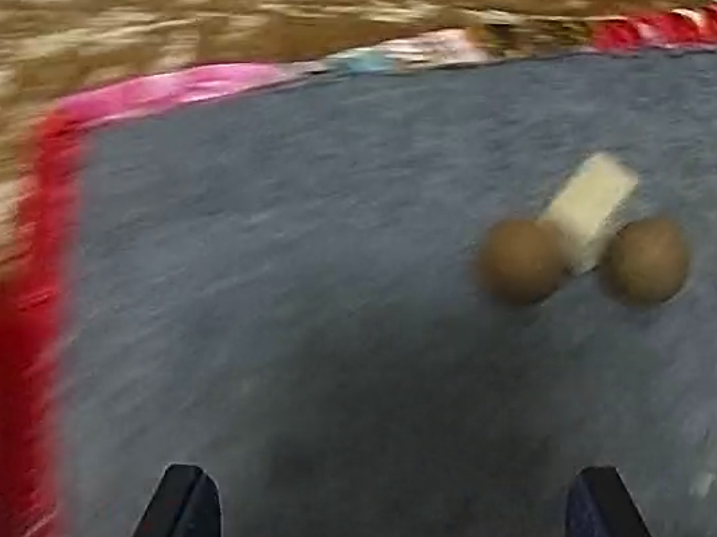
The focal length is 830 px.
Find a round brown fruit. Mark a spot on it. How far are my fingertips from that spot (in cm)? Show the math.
Where the fingertips would meet: pixel (390, 482), depth ≈ 13.1 cm
Round brown fruit: pixel (643, 261), depth ≈ 20.3 cm
Ahead = object depth − fingertip depth = 20.3 − 13.1 = 7.2 cm
Right of the fingertips ≈ 6.4 cm
Down from the fingertips ≈ -3.6 cm
Total distance = √(ahead² + right² + down²) = √(7.2² + 6.4² + (-3.6)²) = 10.3 cm
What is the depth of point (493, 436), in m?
0.19
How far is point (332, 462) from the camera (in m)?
0.18
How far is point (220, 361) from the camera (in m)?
0.20
